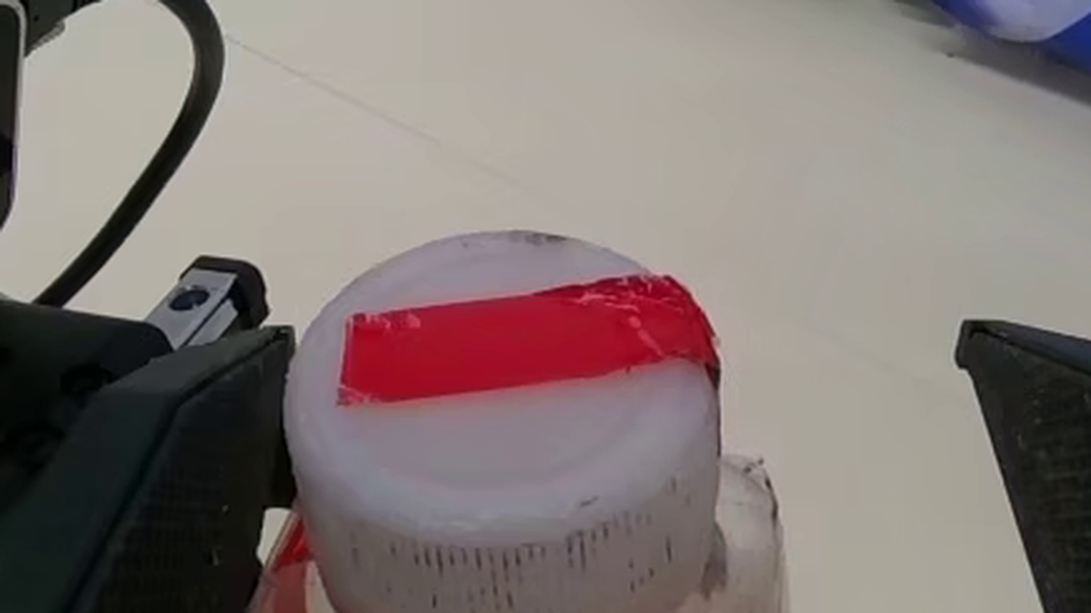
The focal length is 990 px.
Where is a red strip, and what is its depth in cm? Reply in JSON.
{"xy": [611, 326], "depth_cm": 9.8}
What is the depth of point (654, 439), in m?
0.089
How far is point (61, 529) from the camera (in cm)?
6.3
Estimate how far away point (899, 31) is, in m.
0.551
